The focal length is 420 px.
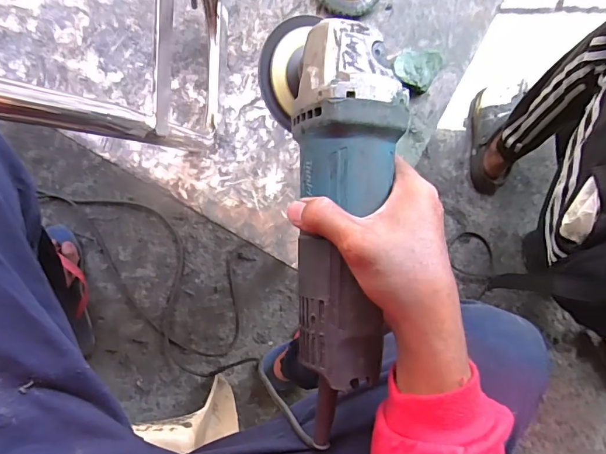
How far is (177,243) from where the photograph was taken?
856 millimetres

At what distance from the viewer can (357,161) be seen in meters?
0.28

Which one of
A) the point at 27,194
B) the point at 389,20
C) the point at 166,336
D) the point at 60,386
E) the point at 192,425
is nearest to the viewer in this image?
the point at 60,386

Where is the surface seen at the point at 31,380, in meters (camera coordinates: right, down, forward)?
(-0.226, 0.127, 0.324)

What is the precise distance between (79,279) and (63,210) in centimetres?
15.4

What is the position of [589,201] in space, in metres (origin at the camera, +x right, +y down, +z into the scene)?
(0.393, -0.033, 0.633)

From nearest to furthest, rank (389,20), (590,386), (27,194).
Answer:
(27,194), (389,20), (590,386)

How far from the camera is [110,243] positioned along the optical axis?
2.709ft

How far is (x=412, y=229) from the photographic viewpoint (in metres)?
0.26

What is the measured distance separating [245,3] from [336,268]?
1.295 feet

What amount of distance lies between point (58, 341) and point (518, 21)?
1191 millimetres

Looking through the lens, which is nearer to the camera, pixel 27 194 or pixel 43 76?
pixel 27 194

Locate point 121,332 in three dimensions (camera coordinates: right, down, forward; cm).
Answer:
(-35.6, 20.7, 79.1)

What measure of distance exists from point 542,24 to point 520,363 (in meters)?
1.00

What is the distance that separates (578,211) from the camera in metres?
0.64

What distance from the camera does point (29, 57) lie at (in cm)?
46.4

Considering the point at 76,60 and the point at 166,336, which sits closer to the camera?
the point at 76,60

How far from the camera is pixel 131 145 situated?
471 millimetres

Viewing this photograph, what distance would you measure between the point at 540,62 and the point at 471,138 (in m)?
0.21

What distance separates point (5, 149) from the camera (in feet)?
1.23

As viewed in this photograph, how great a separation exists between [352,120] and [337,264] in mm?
89

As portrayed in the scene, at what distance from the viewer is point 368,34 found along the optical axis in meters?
0.30

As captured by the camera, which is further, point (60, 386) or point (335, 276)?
point (60, 386)
